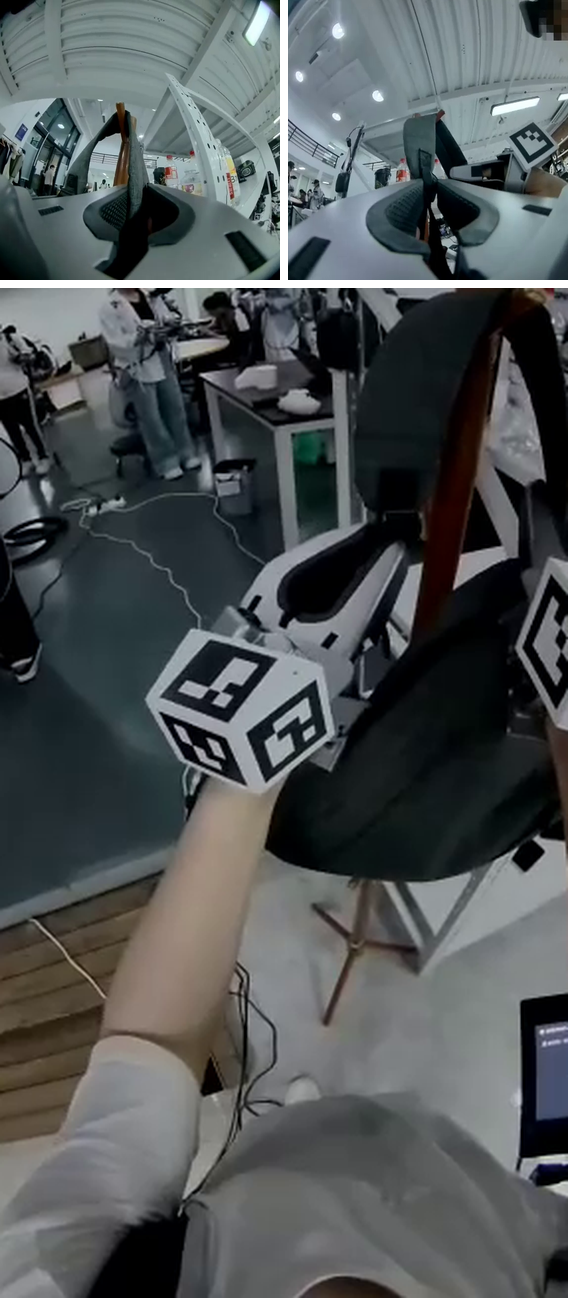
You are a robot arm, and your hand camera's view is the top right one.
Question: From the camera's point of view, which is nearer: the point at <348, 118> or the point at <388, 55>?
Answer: the point at <388, 55>

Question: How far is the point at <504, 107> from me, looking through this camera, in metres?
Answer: ~1.36 m

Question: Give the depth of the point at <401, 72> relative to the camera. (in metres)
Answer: ~1.13 m

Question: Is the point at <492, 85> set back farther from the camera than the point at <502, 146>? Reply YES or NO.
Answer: NO

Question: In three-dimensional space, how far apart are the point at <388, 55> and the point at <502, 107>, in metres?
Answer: ~1.85 m

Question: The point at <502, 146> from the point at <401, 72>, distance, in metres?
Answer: ~4.30 m

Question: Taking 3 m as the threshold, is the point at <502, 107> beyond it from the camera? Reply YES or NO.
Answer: NO

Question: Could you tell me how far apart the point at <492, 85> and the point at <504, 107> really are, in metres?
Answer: ~0.43 m

